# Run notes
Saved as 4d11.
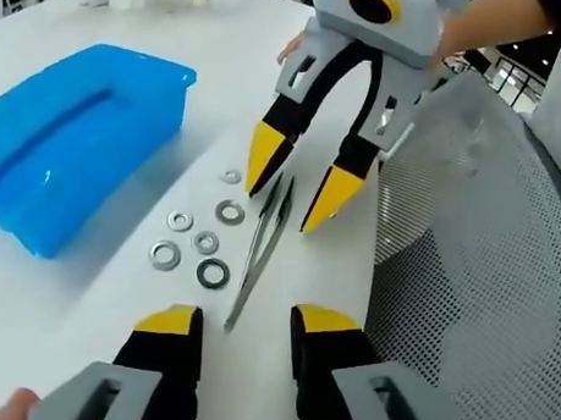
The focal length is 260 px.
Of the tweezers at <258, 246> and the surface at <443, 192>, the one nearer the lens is the tweezers at <258, 246>.
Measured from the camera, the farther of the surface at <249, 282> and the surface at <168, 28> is the surface at <168, 28>.
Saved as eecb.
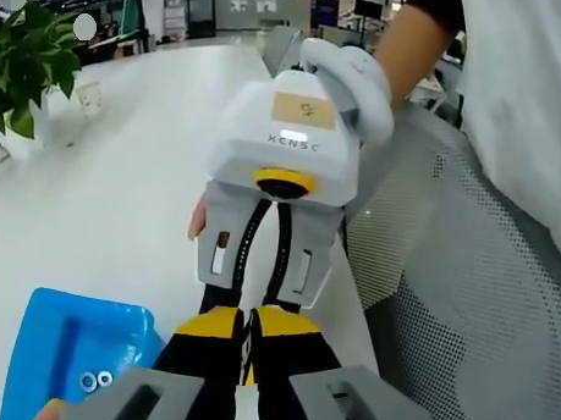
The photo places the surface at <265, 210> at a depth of 161 millimeters.
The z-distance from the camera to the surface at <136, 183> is 331 millimeters.
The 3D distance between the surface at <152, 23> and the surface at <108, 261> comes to 6385 millimeters.
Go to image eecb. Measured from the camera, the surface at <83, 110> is 488 millimeters away.
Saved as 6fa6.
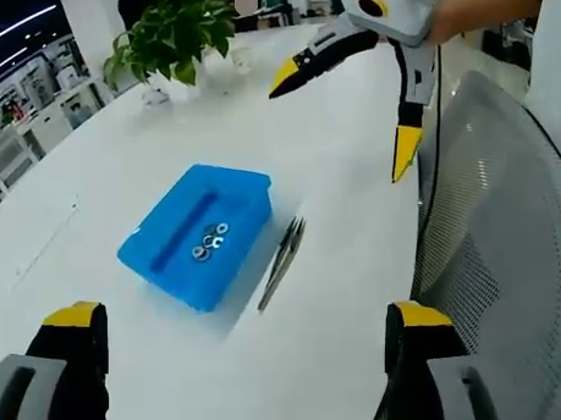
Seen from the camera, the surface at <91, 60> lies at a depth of 2354 millimeters.
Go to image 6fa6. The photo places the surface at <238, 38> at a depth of 1341 millimeters.
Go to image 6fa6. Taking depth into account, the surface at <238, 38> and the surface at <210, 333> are 1642 millimeters apart.
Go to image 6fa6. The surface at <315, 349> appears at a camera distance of 208 millimeters.
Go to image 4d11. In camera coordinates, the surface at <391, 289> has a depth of 206 millimeters.
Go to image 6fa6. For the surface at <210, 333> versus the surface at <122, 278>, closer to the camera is the surface at <210, 333>.
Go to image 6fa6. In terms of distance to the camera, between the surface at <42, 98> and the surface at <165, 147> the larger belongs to the surface at <42, 98>.
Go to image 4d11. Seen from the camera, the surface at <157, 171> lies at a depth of 166 millimeters.
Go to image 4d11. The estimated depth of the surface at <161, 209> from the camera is 151 millimeters.
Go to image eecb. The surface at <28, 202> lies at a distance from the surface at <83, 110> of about 346 millimeters.
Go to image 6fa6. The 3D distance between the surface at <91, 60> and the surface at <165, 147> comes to 3500 millimeters.
